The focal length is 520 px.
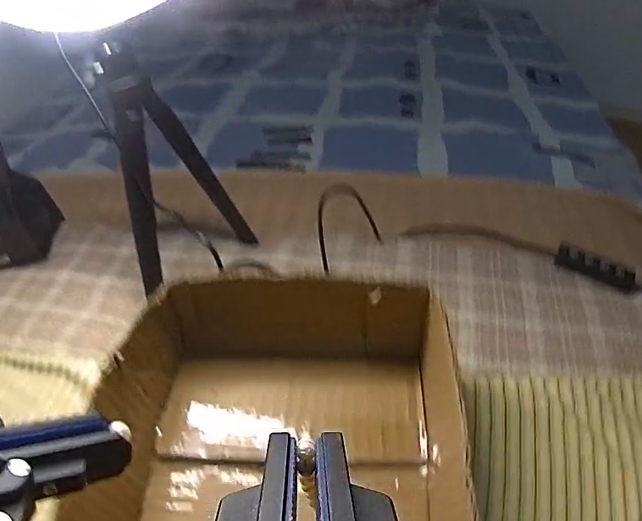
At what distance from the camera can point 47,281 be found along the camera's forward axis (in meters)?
0.42

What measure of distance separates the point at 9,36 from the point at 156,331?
837mm

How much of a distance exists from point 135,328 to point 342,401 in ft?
0.41

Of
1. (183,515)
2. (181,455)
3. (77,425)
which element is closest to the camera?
(77,425)

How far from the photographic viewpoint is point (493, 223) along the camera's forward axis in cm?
43.9

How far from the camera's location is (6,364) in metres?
0.34

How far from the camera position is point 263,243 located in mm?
438

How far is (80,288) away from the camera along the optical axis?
0.41 meters

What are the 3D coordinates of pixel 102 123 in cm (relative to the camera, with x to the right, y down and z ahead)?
(-32.7, -21.4, 72.4)

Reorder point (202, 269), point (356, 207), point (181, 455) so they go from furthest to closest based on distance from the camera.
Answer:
point (356, 207), point (202, 269), point (181, 455)

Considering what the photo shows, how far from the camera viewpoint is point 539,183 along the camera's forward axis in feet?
1.62

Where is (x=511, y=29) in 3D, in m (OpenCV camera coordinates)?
(0.440, -0.543, 1.069)

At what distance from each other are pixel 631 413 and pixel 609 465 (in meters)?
0.04

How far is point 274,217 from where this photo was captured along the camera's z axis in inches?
18.26

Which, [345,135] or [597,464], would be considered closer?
[597,464]

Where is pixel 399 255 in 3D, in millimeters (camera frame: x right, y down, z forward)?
(62, -5, 411)

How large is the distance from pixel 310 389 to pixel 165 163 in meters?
0.39

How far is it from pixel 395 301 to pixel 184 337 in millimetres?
135

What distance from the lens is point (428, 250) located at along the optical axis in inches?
16.31

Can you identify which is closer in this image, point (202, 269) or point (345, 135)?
point (202, 269)

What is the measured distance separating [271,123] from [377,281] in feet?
1.42

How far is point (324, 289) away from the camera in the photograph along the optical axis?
30.0 centimetres

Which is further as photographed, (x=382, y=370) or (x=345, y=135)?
(x=345, y=135)
